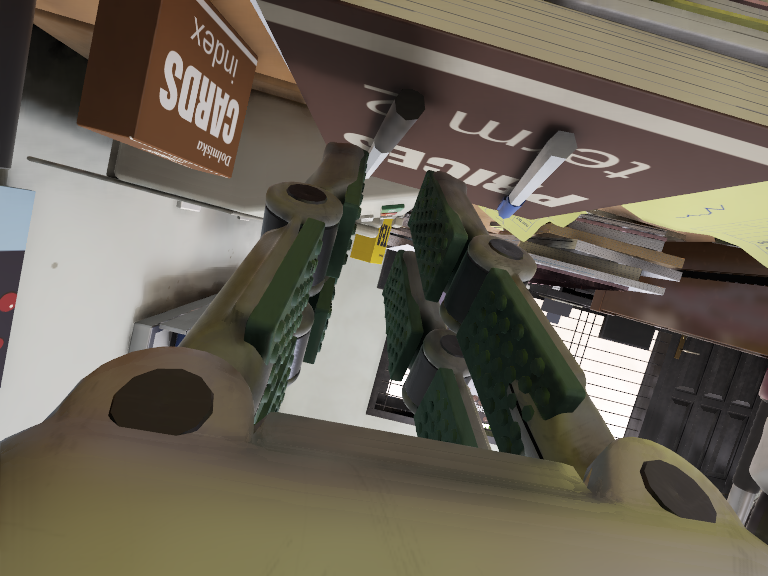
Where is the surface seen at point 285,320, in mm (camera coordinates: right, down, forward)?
(-14, 5, 59)

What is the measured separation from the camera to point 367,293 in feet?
10.18

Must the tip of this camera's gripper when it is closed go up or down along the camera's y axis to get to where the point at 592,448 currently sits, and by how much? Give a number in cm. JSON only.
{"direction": "down", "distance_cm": 3.3}

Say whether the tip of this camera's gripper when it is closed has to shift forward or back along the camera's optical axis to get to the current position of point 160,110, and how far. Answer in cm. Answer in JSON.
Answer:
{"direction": "forward", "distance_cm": 6.6}

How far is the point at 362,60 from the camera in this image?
0.11 meters

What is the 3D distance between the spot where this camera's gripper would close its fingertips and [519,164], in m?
0.07

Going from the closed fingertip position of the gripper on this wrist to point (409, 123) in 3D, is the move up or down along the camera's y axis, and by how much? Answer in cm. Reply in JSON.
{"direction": "up", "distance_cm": 3.8}

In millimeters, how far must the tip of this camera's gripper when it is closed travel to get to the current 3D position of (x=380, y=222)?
488

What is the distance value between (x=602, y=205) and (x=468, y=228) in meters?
0.12

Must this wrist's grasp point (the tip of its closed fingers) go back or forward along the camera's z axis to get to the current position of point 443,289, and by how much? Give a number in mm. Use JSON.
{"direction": "back", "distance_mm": 26}

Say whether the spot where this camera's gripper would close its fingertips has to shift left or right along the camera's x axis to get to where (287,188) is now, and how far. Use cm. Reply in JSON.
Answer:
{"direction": "left", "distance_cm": 1.7}

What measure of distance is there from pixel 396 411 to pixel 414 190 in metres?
3.10

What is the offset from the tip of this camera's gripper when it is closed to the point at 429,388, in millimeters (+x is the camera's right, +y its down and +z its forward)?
(14, 36, -24)

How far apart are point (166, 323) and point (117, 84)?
570 millimetres

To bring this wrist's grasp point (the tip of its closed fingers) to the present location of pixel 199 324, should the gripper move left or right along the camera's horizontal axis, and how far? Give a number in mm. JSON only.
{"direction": "left", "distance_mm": 22}

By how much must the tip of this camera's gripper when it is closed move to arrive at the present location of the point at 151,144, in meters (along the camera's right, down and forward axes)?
(-0.108, -0.057, 0.066)

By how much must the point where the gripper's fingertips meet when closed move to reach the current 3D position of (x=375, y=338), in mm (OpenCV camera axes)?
(-63, 397, 3015)

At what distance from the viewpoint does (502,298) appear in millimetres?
78

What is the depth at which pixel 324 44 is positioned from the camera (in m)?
0.10

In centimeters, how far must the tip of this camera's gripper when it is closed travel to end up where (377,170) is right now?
14.0
